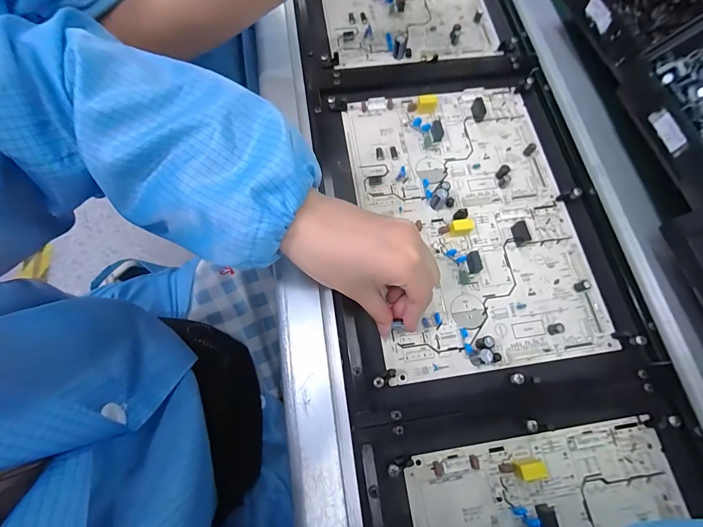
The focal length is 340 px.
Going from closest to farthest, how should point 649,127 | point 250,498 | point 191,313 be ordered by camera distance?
point 649,127 → point 250,498 → point 191,313

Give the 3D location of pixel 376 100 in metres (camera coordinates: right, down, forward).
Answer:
(0.027, -0.174, 0.365)

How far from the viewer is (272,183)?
20.4 cm

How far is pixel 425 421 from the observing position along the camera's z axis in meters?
0.260

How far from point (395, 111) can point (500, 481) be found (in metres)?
0.351

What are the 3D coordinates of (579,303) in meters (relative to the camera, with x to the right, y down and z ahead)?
(0.202, 0.035, 0.301)

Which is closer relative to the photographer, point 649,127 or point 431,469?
point 431,469

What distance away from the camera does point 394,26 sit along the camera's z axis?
410mm

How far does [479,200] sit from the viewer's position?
1.097ft

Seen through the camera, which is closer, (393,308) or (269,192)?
(269,192)

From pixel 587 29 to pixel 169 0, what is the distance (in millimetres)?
408

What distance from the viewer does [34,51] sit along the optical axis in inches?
8.36

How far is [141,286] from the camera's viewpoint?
0.451 m

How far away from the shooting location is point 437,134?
1.167 ft

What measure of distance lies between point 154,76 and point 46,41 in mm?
65

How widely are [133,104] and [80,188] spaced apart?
72 millimetres

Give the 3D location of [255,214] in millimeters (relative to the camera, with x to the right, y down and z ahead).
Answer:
(-57, -29, 201)

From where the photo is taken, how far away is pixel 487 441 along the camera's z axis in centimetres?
26.3

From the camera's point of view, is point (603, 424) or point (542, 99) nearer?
point (603, 424)

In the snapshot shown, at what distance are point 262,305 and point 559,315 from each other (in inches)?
14.11

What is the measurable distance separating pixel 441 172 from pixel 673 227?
0.195m

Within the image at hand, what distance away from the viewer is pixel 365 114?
36.7 centimetres

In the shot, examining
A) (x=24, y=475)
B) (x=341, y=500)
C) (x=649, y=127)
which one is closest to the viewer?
(x=24, y=475)
